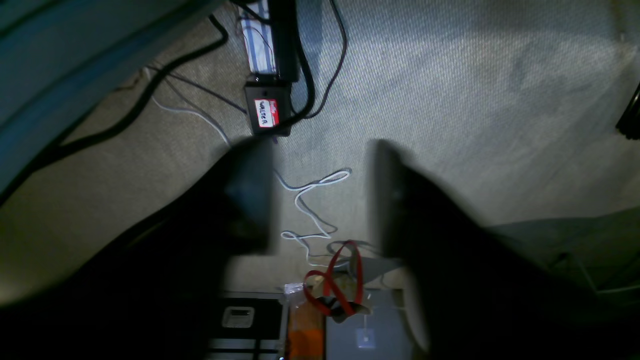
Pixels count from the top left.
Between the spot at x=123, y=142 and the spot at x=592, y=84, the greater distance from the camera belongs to the spot at x=123, y=142.
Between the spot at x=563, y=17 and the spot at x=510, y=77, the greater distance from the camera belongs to the spot at x=510, y=77.
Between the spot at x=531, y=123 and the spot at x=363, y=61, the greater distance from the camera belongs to the spot at x=531, y=123.
